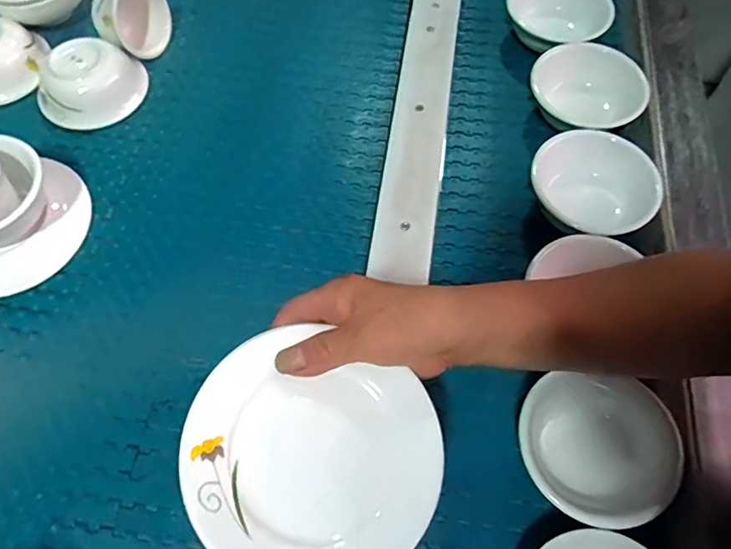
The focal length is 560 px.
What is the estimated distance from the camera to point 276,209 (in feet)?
1.77

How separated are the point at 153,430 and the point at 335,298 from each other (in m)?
0.21

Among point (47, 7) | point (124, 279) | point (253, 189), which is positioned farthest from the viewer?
point (47, 7)

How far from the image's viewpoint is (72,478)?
42.3 centimetres

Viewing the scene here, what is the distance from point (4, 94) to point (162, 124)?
0.614 feet

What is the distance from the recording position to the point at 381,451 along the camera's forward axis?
0.34 metres

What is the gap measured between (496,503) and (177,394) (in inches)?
10.38

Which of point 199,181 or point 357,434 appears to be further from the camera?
point 199,181

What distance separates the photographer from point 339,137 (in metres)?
0.58

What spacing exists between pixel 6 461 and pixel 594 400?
1.504ft

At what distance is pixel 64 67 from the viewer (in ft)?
1.83

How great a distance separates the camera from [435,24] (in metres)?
0.65

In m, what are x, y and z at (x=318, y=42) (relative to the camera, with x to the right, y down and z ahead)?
(-0.055, -0.268, 0.644)

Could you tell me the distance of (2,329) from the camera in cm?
47.8

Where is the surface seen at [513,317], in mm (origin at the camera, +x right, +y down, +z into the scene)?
(88, 25, 329)

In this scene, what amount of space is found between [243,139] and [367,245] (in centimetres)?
18.0

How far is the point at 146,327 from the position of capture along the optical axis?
480 mm

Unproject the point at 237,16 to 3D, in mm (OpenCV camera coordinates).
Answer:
(-150, -302, 652)

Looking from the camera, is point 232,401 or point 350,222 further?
point 350,222

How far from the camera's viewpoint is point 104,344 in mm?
474

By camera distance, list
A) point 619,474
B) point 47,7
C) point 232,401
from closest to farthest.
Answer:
point 232,401, point 619,474, point 47,7

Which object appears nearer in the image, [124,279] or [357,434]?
[357,434]

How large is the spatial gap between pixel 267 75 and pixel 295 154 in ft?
0.37
